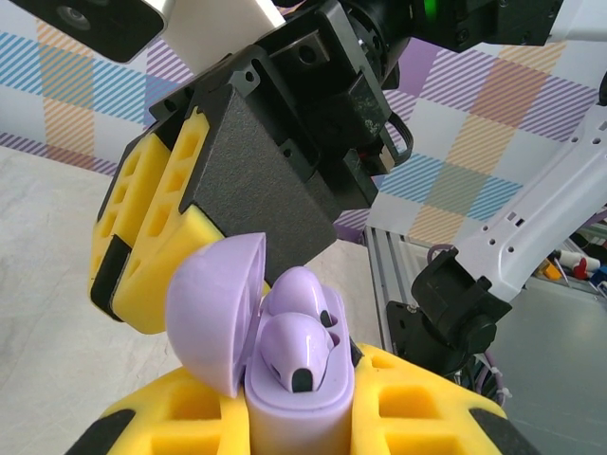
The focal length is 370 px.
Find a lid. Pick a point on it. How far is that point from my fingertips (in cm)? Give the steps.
Where the fingertips would meet: at (301, 369), depth: about 9.3 cm
Lid: at (213, 296), depth: about 6.4 cm
Ahead = object depth - fingertip depth = 6.4 - 9.3 = -2.9 cm
Right of the fingertips: about -1.5 cm
Down from the fingertips: about -2.4 cm
Distance = sqrt(ahead^2 + right^2 + down^2) = sqrt((-2.9)^2 + (-1.5)^2 + (-2.4)^2) = 4.1 cm
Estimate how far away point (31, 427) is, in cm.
29.0
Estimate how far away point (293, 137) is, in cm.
12.8
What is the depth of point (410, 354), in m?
0.44
